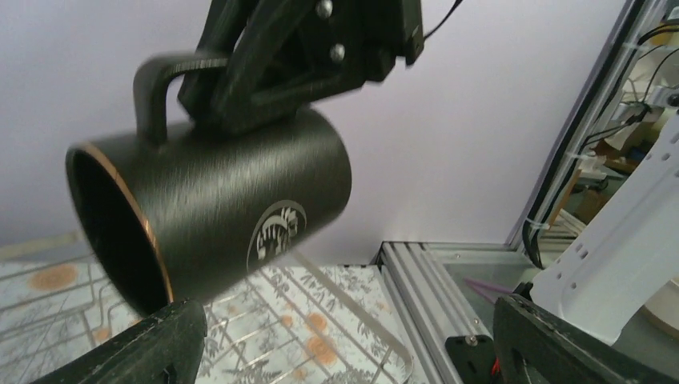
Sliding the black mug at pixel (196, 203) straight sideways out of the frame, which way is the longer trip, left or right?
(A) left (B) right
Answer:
(B)
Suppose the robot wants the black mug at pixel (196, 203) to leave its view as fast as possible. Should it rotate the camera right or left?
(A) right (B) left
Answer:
(A)
